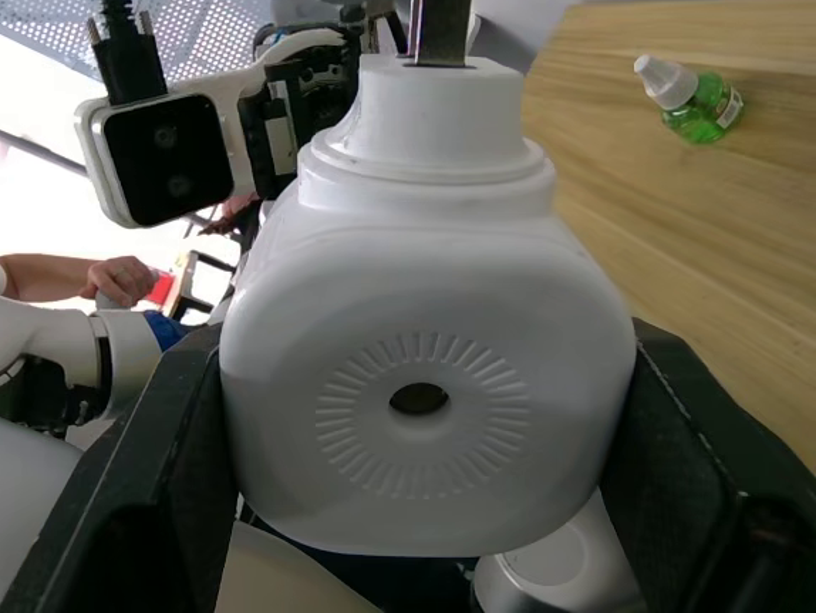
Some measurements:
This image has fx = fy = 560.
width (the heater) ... 5.1 cm
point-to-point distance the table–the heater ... 37.4 cm
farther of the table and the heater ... the table
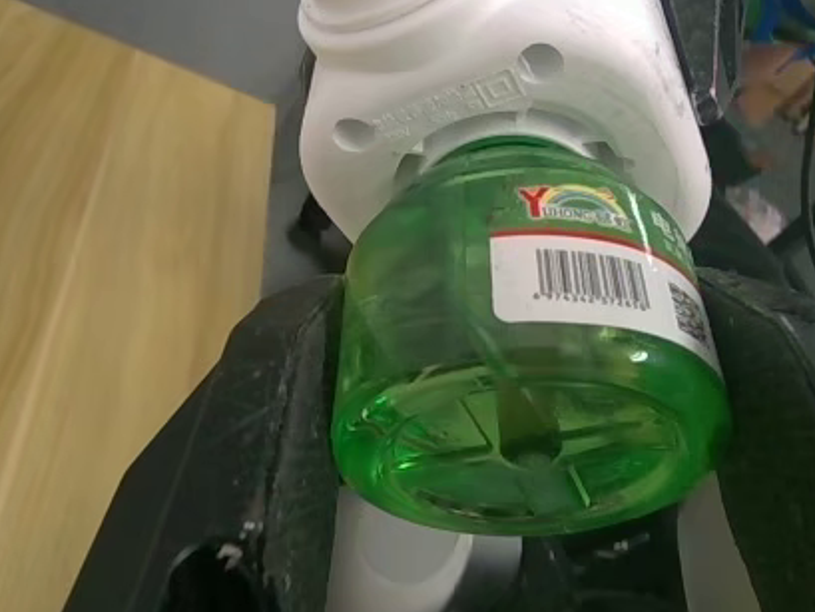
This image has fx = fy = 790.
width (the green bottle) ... 3.8 cm
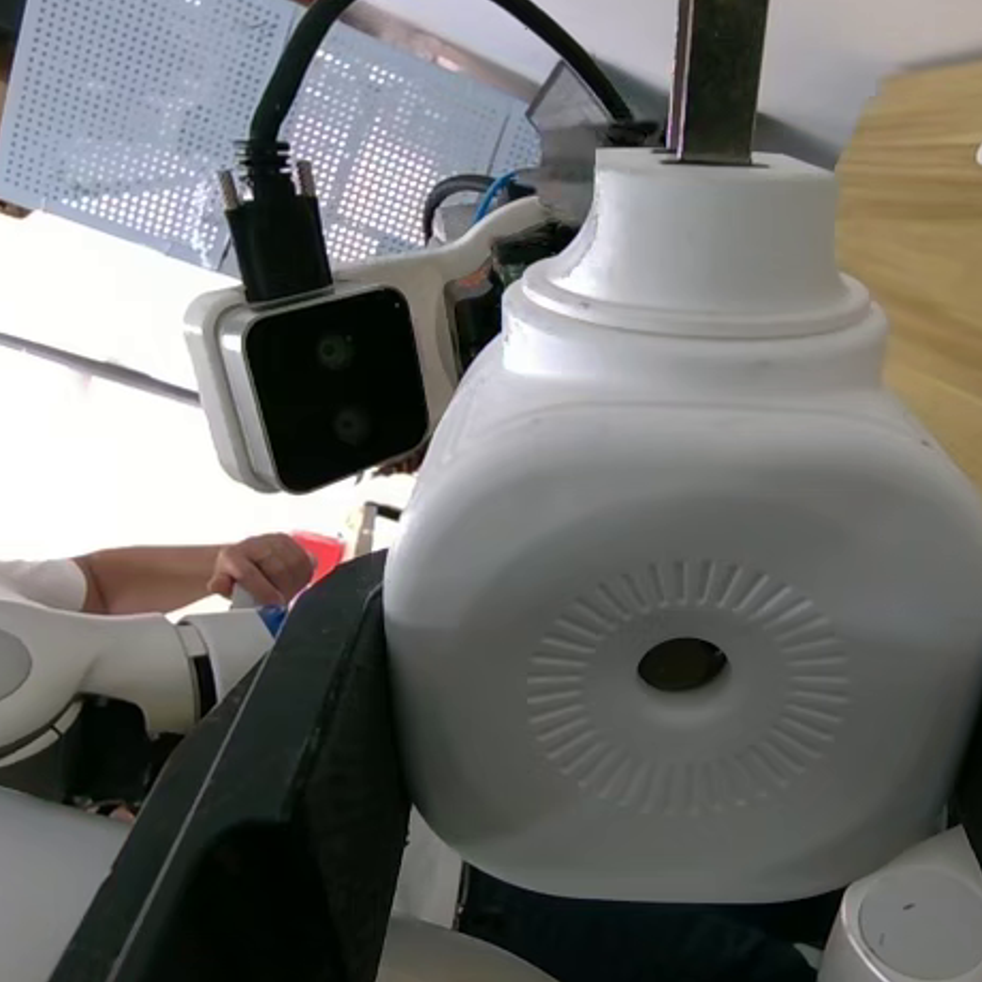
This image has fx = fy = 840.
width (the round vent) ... 2.9 cm
